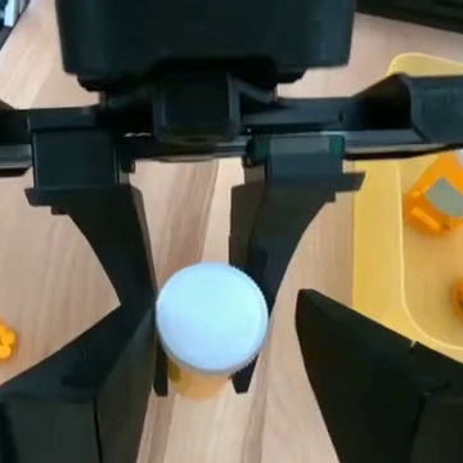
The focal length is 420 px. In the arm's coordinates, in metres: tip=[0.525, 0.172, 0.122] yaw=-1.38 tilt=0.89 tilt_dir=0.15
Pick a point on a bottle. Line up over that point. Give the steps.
Bottle: pixel (211, 304)
Spot straight below the gripper: (226, 304)
Error right in the image ~ -0.005 m
Error up in the image ~ -0.006 m
Image right, in the arm's axes = (cos(yaw), sin(yaw)) = (cos(-1.38), sin(-1.38)) = (0.190, -0.982)
Image up, in the arm's axes = (-sin(yaw), cos(yaw)) = (0.982, 0.190)
Move = error right * image right + error up * image up = -0.005 * (0.190, -0.982) + (-0.006) * (0.982, 0.190) = (-0.007, 0.004) m
Goal = tip + move = (0.525, 0.172) + (-0.007, 0.004) = (0.518, 0.176) m
Distance to move = sqrt((-0.007)**2 + 0.004**2) = 0.008 m
Lined up already (within 0.02 m)? 0.008 < 0.02, so yes
